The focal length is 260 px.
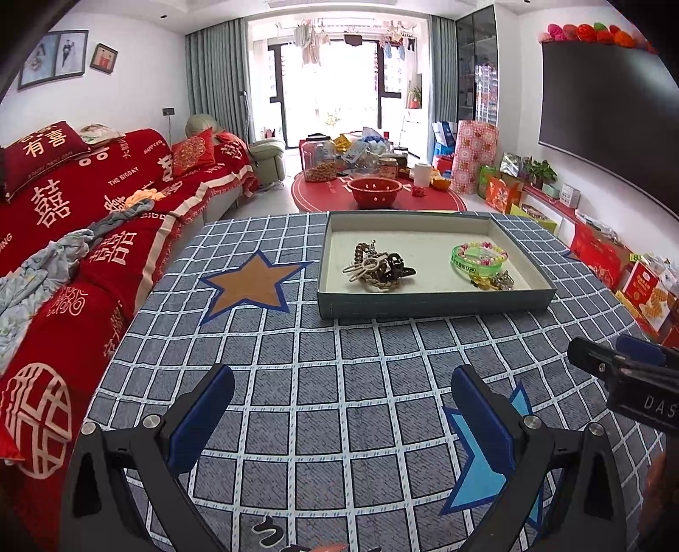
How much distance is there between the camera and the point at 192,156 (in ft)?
5.415

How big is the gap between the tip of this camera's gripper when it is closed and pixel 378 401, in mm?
90

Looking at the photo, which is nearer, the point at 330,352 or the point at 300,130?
the point at 330,352

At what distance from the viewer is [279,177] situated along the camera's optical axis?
2.366 m

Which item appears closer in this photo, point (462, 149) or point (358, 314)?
point (358, 314)

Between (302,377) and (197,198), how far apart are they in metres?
1.396

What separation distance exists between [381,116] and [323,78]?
1.261 meters

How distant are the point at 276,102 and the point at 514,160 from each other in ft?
12.723

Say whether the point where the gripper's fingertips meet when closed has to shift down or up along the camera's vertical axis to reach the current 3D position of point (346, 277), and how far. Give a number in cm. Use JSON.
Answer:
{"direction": "up", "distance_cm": 5.1}

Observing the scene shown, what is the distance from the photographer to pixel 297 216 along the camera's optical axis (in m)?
0.496

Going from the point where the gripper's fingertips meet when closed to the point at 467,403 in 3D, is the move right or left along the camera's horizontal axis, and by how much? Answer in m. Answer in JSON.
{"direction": "right", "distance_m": 0.049}

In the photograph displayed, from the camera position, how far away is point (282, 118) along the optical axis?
3836 millimetres

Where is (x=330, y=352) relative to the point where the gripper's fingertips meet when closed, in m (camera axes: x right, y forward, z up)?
(-0.011, 0.107, -0.022)

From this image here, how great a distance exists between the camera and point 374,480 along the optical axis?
0.479ft

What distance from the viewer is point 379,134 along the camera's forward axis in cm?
129.7

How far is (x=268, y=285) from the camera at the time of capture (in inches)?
12.77

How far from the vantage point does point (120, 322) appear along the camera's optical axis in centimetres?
62.1

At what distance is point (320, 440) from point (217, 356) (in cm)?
13.3

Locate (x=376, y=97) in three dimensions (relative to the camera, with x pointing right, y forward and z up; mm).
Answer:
(603, 3690, 3430)

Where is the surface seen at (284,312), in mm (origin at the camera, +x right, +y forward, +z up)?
(-63, 282, -24)

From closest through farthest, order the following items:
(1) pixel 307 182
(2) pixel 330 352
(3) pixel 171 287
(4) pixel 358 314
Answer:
(2) pixel 330 352 < (4) pixel 358 314 < (3) pixel 171 287 < (1) pixel 307 182

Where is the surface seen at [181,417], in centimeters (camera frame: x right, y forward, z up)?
(-5.2, 6.6, -4.1)

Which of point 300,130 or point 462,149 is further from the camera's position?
point 300,130

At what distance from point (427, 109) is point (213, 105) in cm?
274.3

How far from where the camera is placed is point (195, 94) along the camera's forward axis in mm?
2207

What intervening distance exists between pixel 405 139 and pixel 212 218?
12.481 feet

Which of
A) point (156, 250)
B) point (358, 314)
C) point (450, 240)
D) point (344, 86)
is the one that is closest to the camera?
point (358, 314)
